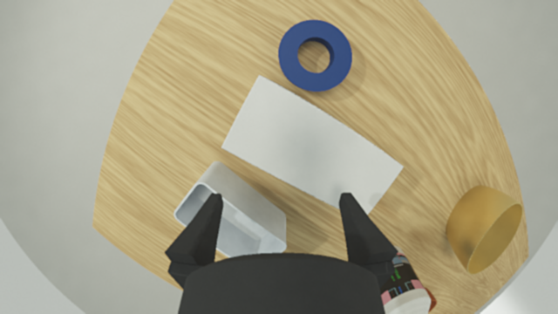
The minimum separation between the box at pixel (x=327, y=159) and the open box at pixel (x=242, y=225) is 43 mm.
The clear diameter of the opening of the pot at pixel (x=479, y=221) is 123 mm.
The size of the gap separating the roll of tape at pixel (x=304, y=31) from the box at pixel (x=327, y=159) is 7 mm.
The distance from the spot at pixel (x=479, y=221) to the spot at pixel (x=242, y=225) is 305 mm.
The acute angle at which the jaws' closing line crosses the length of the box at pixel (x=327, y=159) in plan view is 30 degrees.
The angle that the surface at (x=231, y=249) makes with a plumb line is 0 degrees.
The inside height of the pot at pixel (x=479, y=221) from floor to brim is 74 mm.
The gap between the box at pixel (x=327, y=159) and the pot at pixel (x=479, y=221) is 179 mm.
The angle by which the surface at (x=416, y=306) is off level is 52 degrees.
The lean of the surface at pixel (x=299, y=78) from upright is 90 degrees.
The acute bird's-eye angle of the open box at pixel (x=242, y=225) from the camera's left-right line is 42 degrees.
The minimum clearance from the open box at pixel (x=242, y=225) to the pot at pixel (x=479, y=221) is 240 mm.
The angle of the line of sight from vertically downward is 19 degrees.
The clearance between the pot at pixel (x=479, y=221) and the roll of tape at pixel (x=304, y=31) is 247 mm.
